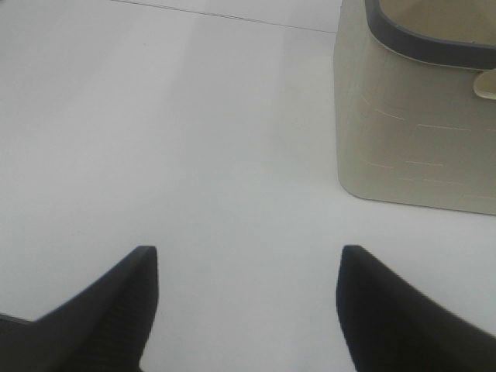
- What left-right shift would put the TCP in line with the beige basket seen at x=415, y=93? Report lengths in centimetres. Leave out the unit. Count right as positive.
= 13.7
- What forward advance puts the fingertips level with the beige basket seen at x=415, y=93? Report lengths in centimetres. Leave out the unit.
= 20.7
- Would the jaws have to travel up or down in the wrist-cam image to be aimed directly at the beige basket seen at x=415, y=93?
= up
